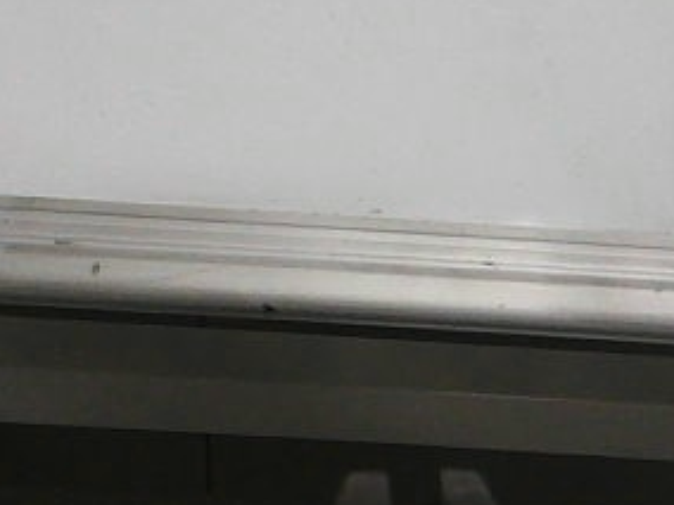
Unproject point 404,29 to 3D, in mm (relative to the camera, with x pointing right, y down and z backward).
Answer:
(14, -45, -234)

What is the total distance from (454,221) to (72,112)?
0.079 metres

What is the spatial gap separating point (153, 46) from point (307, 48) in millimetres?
31

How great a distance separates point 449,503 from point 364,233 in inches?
5.19

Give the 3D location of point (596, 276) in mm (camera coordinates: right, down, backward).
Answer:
(51, 5, -226)

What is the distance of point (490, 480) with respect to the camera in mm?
244

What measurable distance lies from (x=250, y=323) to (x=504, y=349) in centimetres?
4.9

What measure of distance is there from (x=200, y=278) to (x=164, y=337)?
1.3 centimetres

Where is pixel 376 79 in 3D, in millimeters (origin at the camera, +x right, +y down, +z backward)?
(8, -35, -234)

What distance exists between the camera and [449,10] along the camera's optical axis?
234mm

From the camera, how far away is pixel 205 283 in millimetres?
227

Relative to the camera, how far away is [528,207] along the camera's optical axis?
23.2 cm

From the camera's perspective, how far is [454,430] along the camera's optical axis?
0.236 meters

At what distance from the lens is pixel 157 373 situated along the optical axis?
0.232 meters

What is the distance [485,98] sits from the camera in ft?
0.765

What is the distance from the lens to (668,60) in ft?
0.759

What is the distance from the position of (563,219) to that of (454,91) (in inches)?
1.34

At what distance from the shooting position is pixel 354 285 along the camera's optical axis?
22.5 centimetres
